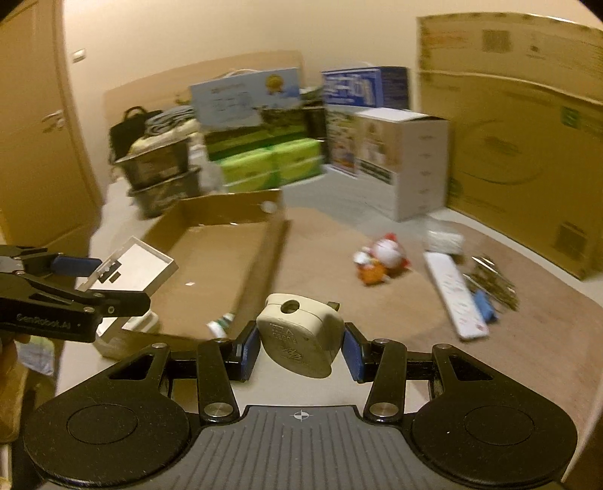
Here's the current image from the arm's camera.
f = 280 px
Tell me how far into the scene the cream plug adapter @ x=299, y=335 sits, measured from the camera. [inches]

Roughly 4.7 in.

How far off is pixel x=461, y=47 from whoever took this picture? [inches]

Estimated at 12.5 in.

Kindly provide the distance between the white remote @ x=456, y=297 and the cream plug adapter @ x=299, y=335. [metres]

Close to 0.257 m.

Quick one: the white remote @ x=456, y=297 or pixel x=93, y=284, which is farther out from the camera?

Probably the white remote @ x=456, y=297.

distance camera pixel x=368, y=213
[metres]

0.517 m.

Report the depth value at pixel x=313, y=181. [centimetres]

Estimated at 68.3 cm.

